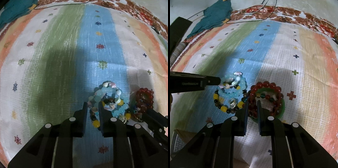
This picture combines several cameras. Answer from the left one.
> Say which is nearer to the lens: the surface at <35, 90> or the striped cloth at <65, 52>.
the surface at <35, 90>
> Compute the depth of the surface at <121, 97> in camera coordinates.
14.1cm
> Can you tell how far the surface at <132, 89> is from the camera?
15.0cm
> Between the surface at <33, 131> and the surface at <138, 129>, which is nearer the lens?
the surface at <138, 129>
> Say the depth of the surface at <142, 118>.
10.9cm
> Find the real distance, not the image one, between the striped cloth at <65, 52> and the surface at <149, 55>.
27.5cm
